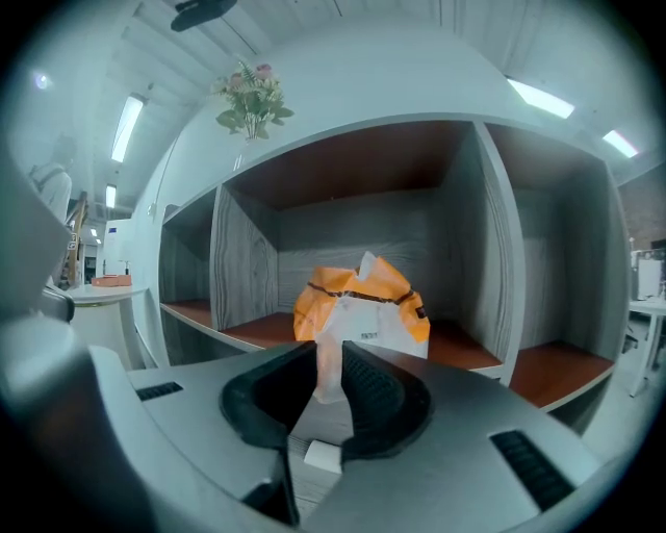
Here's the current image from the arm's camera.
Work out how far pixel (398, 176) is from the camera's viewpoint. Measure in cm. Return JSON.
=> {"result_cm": 18.6}
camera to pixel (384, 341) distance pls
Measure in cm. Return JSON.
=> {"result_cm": 11.2}
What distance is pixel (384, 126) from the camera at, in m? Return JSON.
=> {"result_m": 0.110}
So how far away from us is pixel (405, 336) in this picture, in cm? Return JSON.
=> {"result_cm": 11.5}
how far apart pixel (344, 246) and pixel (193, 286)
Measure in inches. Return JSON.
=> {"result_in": 18.4}
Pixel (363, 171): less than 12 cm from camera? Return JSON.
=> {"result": false}
